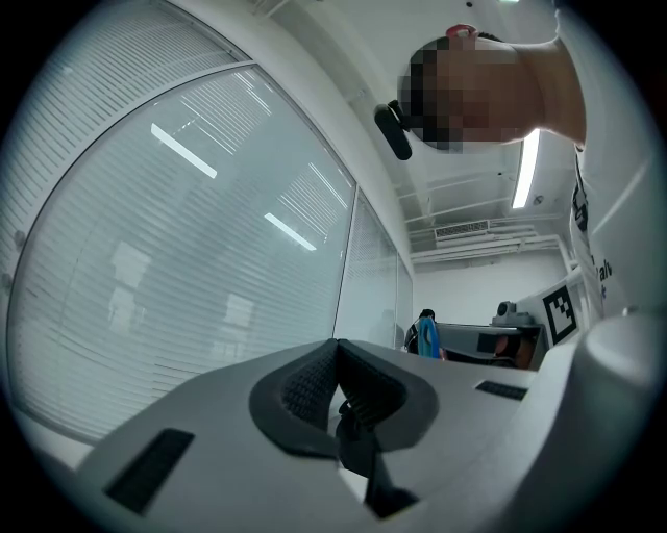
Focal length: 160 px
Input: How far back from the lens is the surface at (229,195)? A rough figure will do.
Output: 40 cm
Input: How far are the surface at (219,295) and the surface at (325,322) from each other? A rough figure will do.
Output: 46 cm
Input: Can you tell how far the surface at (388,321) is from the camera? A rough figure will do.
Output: 132 cm
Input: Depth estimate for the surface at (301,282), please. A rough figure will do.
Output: 60 cm
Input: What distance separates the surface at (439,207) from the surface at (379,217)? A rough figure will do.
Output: 148 cm
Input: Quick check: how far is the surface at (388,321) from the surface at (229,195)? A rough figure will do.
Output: 141 cm
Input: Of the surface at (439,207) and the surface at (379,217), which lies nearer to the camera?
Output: the surface at (379,217)
